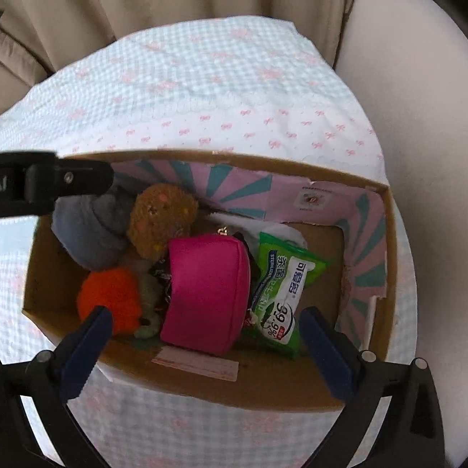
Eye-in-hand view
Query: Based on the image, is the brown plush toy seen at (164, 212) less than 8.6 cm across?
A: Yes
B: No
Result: A
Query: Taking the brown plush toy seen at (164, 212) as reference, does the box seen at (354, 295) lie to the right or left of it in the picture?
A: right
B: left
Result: A
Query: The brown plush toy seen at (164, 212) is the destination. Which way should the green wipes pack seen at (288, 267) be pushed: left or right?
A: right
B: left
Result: B
